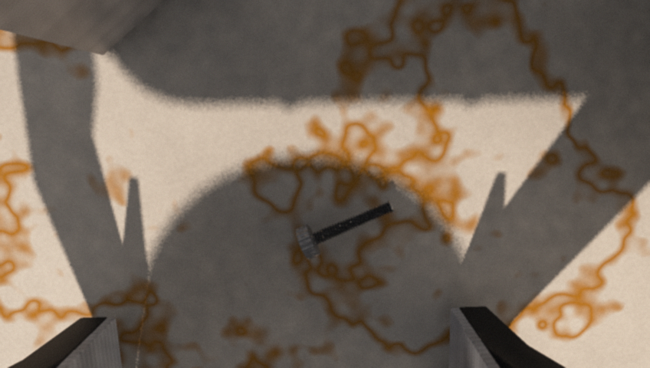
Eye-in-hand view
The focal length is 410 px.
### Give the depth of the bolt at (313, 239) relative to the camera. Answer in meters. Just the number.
0.088

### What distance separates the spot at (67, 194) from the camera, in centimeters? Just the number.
9.2

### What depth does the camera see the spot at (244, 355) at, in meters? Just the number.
0.098

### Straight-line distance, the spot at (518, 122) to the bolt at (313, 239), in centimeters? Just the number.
5.0

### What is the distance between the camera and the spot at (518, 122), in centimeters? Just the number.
8.9

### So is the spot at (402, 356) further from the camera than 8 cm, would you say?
yes

